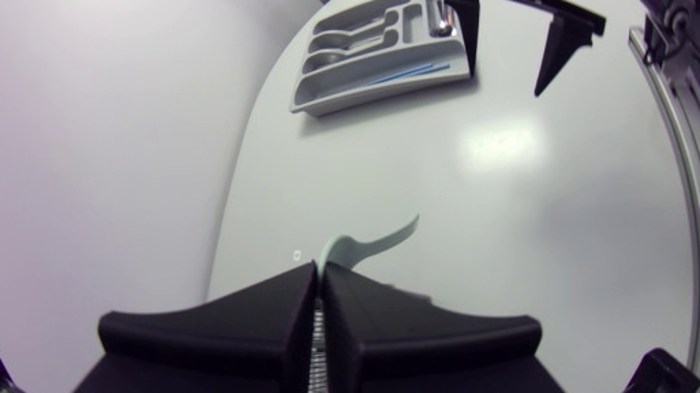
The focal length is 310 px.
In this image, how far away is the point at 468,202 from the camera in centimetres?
39.1

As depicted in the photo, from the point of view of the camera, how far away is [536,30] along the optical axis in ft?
1.31

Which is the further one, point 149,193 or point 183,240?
point 183,240

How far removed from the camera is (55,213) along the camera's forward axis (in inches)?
14.70

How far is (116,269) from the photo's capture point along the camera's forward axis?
1.558ft

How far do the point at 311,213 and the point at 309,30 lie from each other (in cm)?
56.9

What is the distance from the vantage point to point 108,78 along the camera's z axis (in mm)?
474

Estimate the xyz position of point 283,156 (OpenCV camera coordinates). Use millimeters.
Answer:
(-142, -86, 643)

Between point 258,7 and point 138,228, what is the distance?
79.8 cm

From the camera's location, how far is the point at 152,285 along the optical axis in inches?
21.16

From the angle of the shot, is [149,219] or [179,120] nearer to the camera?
[149,219]

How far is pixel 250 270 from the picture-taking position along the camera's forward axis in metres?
0.58

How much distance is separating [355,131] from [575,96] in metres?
0.38

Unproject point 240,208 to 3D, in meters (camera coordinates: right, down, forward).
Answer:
(-0.245, 0.027, 0.666)

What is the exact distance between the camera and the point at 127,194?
1.689 ft

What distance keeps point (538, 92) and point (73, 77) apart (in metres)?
0.76

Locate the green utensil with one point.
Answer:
(366, 244)

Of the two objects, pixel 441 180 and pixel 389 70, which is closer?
pixel 441 180
